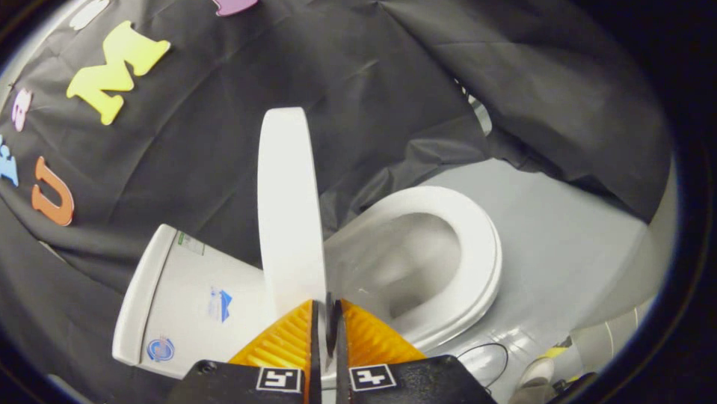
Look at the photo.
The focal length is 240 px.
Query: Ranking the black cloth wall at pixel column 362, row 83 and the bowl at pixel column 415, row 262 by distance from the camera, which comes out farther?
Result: The black cloth wall.
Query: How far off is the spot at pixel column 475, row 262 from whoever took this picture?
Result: Around 0.322 m.
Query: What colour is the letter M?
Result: Yellow
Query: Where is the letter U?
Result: The letter U is on the dark backdrop, below the letter M.
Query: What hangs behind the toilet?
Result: Black cloth
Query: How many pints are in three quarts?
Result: Six pints
